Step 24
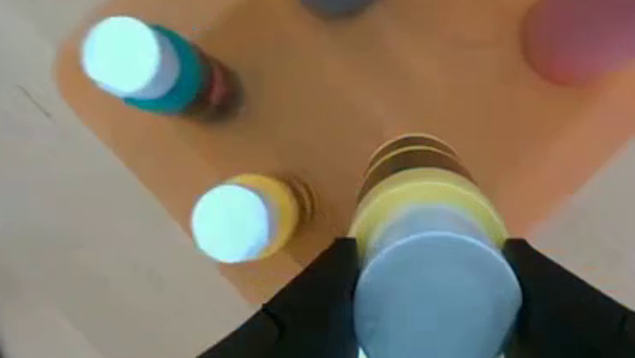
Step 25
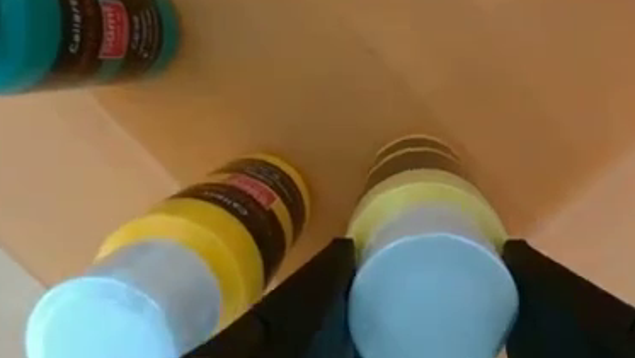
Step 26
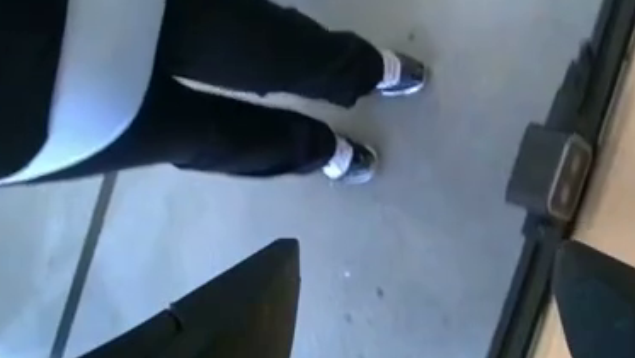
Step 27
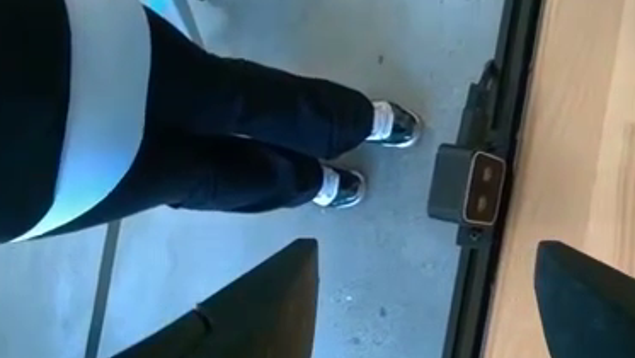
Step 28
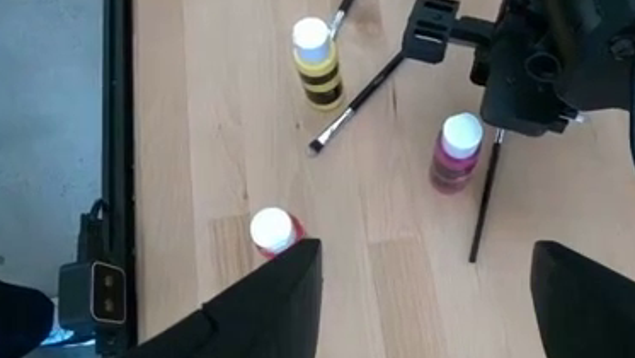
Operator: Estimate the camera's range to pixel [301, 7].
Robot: 53.2 cm
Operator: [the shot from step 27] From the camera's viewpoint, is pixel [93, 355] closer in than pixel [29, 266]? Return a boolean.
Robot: true
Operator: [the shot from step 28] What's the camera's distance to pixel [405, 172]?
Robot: 46.7 cm
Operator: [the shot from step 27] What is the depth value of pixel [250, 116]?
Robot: 94.5 cm
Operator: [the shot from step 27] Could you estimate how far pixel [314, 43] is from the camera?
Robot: 155.4 cm
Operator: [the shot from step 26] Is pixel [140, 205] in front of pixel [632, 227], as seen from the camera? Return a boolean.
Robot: false
